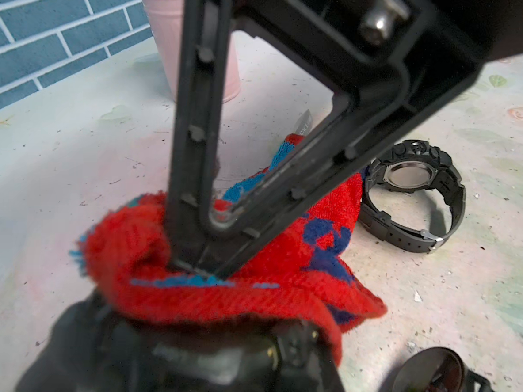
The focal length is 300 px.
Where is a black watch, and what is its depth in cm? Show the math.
Position in the image: (414, 166)
Opposite edges: (392, 244), (436, 146)
Size in pixels = sqrt((436 - 392)**2 + (244 - 146)**2) = 107 px
Actual size ~ 7.3 cm
Distance from the camera = focal length * actual size / size in pixels = 300 * 7.3 / 107 = 20.5 cm
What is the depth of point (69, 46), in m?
0.457
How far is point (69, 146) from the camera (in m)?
0.309
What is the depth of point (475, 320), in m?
0.181
